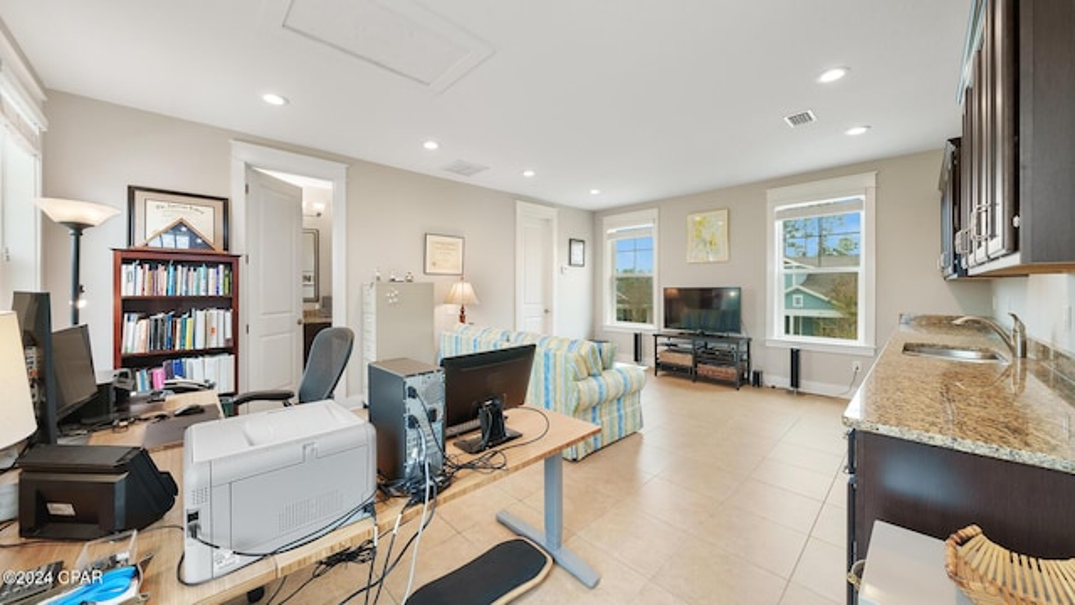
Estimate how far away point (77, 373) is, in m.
1.588
